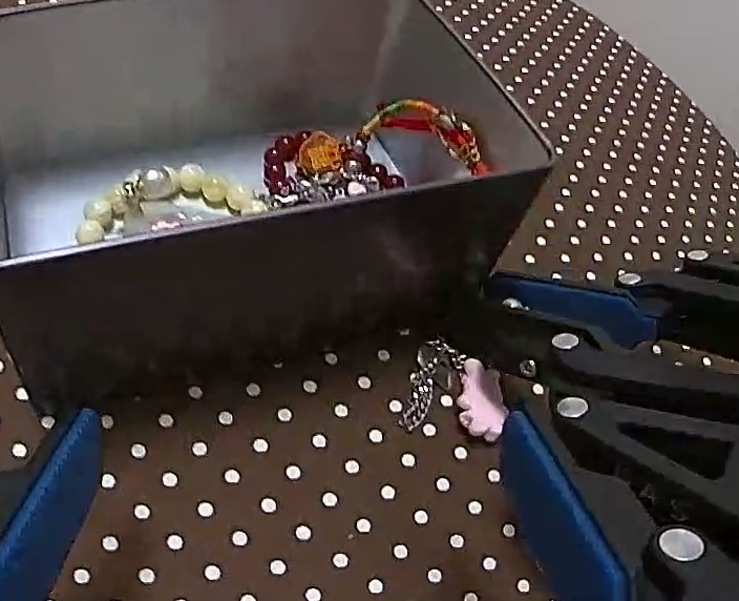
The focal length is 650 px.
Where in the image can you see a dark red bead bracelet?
(334, 168)

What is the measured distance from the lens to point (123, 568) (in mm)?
141

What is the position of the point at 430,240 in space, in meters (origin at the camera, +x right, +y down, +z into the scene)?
(0.015, -0.015, 0.161)

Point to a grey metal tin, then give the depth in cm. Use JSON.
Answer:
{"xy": [239, 294], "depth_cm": 14.6}

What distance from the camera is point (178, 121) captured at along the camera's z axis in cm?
20.9

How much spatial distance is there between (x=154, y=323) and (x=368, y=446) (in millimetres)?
71

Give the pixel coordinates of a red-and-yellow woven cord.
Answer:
(423,121)

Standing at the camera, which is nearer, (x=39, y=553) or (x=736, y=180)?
(x=39, y=553)

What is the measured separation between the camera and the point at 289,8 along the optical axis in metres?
0.190

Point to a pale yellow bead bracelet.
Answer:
(161, 190)

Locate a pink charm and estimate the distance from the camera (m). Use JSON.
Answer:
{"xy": [482, 403], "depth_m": 0.188}

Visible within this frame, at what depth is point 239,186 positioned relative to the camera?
0.208 meters

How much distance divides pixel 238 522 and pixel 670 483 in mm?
104

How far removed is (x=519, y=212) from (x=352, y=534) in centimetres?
9.5

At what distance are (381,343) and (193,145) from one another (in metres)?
0.098

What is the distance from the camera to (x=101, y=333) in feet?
0.444

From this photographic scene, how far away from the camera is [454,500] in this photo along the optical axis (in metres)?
0.174

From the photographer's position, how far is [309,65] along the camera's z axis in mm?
213

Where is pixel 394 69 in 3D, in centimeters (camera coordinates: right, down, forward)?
(1.0, -8.2, 22.0)

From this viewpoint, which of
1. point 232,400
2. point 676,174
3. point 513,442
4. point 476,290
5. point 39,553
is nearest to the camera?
point 39,553

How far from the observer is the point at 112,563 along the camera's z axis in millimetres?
141
